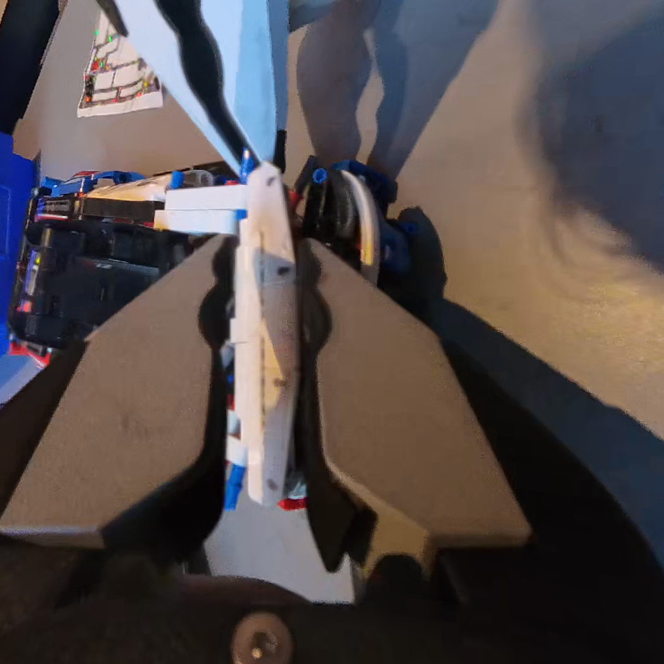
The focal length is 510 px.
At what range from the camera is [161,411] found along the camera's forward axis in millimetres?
79

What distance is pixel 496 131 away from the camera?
0.161 metres

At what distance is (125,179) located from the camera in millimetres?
271

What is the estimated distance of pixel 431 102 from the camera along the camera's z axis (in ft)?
0.582

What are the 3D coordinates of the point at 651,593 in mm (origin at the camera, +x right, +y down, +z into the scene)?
(35, 29, 66)

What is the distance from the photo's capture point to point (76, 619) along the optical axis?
0.169ft

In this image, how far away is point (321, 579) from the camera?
0.190 m

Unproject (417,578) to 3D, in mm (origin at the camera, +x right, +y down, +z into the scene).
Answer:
(9, 28, 63)

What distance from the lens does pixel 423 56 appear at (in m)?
0.181

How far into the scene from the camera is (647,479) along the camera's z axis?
0.132 meters

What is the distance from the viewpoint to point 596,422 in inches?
5.49
